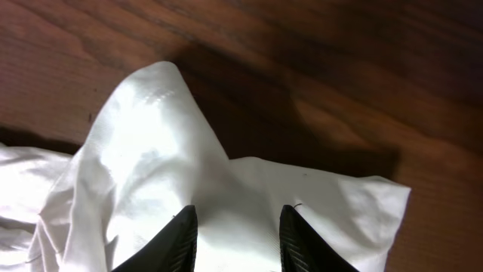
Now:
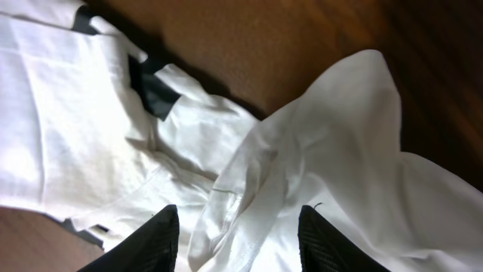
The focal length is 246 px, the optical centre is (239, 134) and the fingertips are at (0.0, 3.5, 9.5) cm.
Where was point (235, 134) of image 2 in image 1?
[45, 180]
